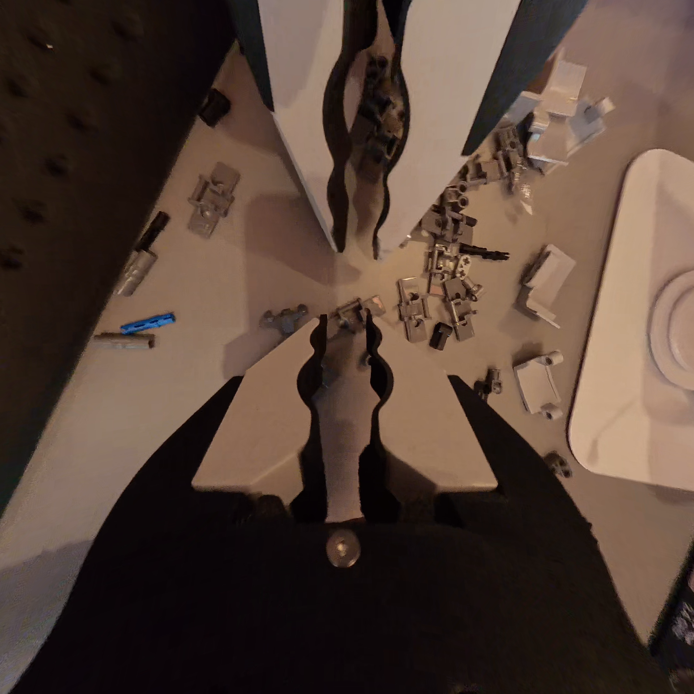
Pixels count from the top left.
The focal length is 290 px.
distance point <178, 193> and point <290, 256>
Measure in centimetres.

Roughly 6.3 centimetres.

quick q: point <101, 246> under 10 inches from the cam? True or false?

True.

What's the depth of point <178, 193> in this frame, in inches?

Roughly 5.9 inches.

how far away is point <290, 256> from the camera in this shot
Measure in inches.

Roughly 6.4 inches.

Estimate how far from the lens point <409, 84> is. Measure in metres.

Roughly 0.082 metres.

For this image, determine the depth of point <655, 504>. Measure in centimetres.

Roughly 21.6 centimetres.

